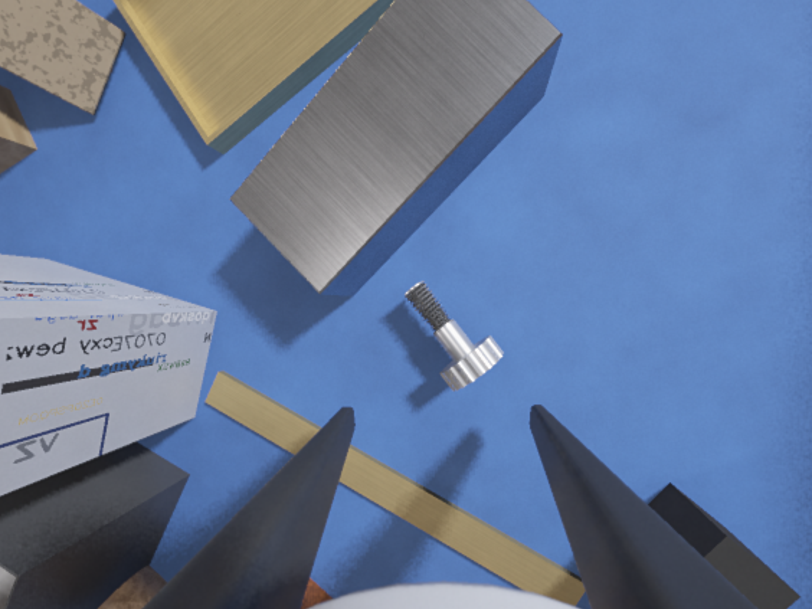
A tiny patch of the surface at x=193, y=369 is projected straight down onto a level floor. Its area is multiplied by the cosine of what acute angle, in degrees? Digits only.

90

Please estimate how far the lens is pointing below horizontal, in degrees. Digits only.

78

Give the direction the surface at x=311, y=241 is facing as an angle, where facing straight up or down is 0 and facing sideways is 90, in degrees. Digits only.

0

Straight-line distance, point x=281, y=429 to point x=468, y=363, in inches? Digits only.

4.3

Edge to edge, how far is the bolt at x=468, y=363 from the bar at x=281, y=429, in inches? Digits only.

2.2

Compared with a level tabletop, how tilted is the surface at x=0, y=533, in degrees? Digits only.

90

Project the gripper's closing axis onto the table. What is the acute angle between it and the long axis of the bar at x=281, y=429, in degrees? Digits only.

29

